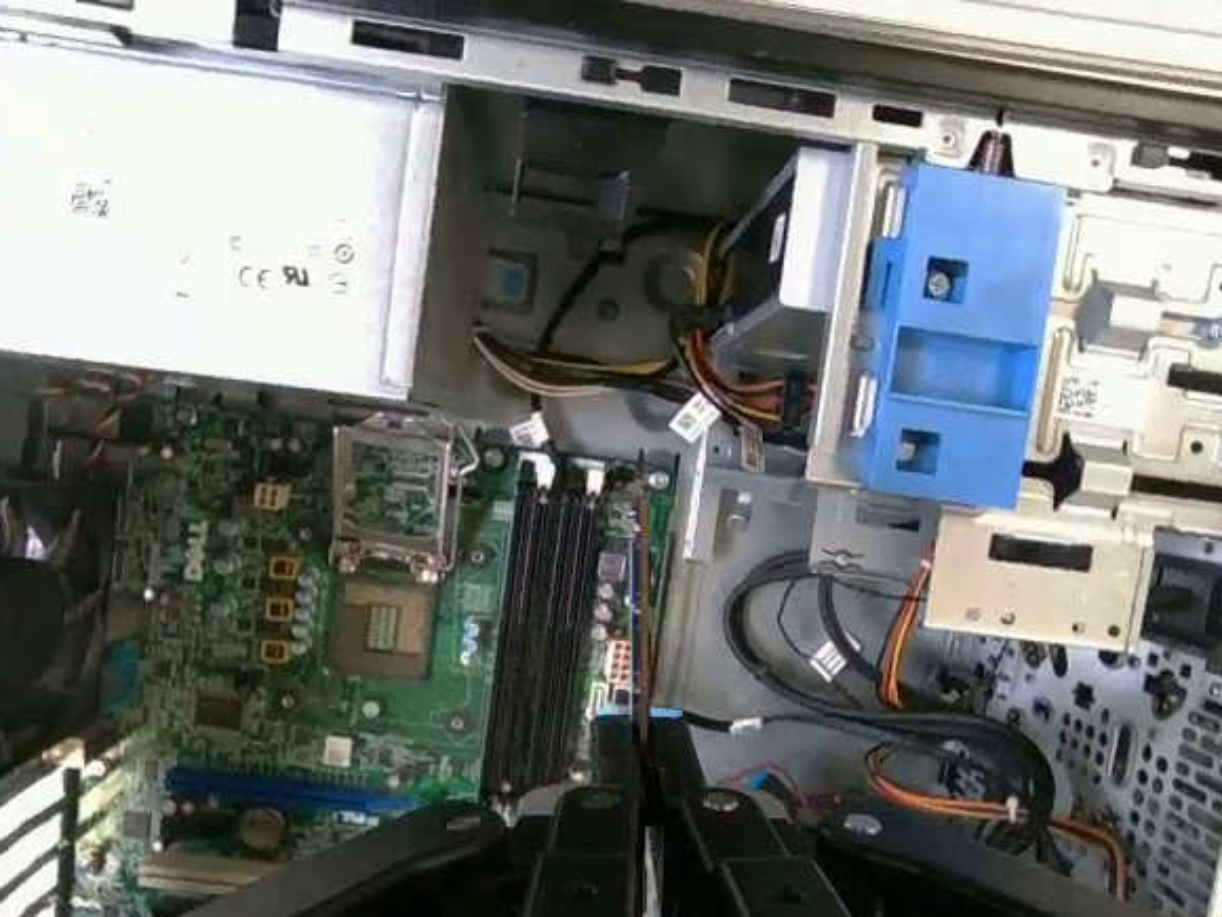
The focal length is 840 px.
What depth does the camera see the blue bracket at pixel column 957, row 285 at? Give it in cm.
21.0 centimetres
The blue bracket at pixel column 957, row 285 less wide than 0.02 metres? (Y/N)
N
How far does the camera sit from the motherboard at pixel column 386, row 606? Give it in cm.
36.1 centimetres
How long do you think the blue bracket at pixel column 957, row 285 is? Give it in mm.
81 millimetres
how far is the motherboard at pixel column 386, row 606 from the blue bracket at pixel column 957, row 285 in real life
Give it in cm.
25.5 centimetres
